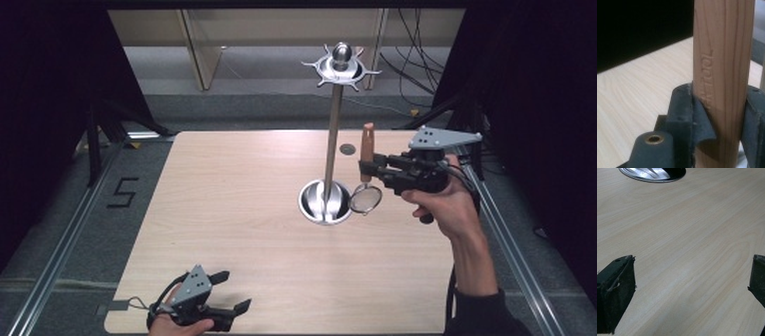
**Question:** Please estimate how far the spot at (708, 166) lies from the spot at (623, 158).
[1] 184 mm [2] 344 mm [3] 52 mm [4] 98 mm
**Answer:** [2] 344 mm

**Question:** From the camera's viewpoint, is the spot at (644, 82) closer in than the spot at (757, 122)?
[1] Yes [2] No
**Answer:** [2] No

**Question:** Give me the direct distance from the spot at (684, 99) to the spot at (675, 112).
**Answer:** 10 mm.

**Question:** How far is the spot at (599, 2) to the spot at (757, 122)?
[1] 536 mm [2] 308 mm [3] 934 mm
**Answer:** [3] 934 mm

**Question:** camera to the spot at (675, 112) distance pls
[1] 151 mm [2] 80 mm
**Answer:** [2] 80 mm

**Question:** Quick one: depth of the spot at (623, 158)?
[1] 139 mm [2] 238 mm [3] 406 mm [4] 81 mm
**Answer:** [3] 406 mm

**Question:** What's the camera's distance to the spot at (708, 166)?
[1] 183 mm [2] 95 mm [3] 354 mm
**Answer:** [2] 95 mm

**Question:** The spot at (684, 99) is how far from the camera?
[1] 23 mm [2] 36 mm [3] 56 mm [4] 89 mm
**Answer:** [4] 89 mm

